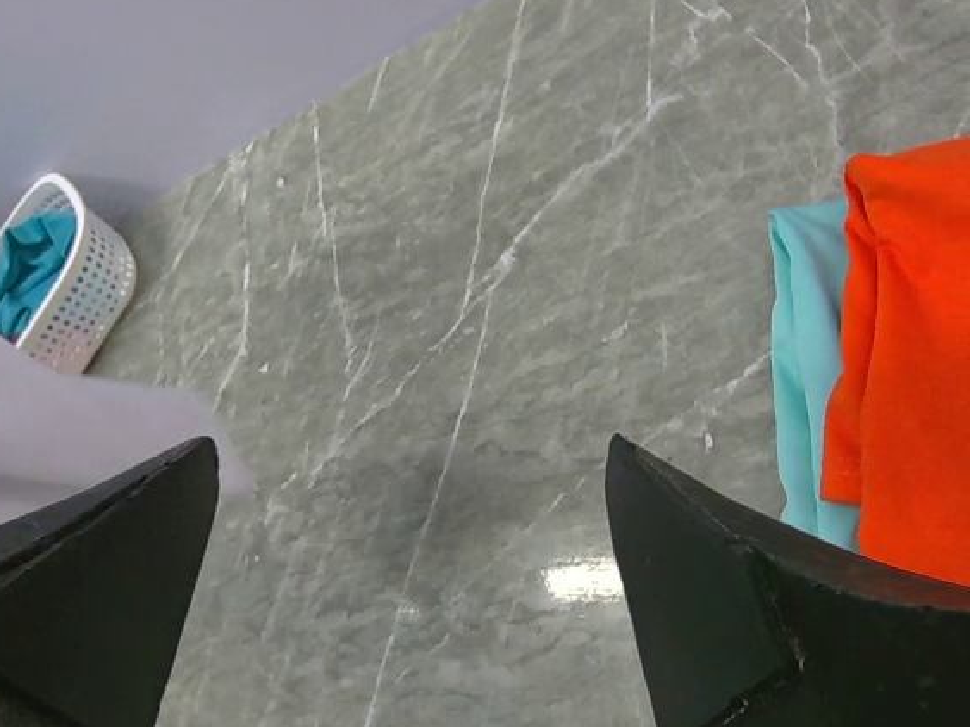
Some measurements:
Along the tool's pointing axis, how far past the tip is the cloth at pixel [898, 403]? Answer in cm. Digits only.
7.8
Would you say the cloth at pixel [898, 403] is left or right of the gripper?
right
